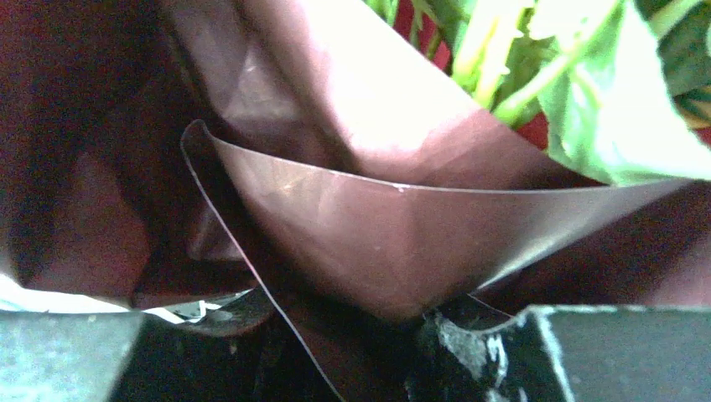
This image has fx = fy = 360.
What's the distance from my viewpoint to the point at 556,200?
Answer: ~6.9 cm.
What's the straight distance from the point at 247,74 over to the point at 556,200?
Answer: ~7.9 cm.
Find the depth of the point at 464,309.
Answer: ~8.0 cm.
Looking at this photo, what's the depth of the point at 515,237?
Answer: ~7.7 cm.
Find the distance between the point at 247,74 and the camera.
Answer: ~9.4 cm.
distance from camera to the point at 417,265?
Answer: ~8.3 cm.
